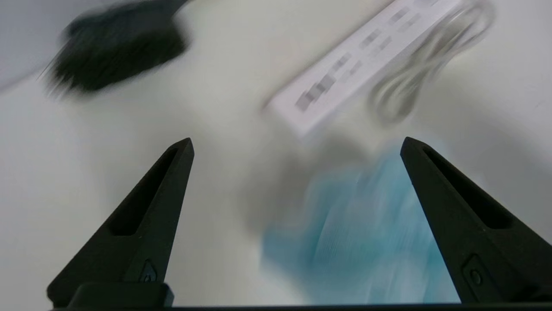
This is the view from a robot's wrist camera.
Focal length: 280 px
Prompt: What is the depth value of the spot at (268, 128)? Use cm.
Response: 29

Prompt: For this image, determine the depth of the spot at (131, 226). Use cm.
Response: 8

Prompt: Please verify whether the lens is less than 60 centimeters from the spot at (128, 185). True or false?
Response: true

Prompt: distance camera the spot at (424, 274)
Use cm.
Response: 23

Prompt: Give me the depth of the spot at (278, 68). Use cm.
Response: 32

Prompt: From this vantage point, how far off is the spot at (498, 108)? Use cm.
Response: 27

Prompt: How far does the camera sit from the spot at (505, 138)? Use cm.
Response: 26

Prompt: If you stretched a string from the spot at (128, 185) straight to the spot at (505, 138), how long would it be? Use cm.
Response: 37

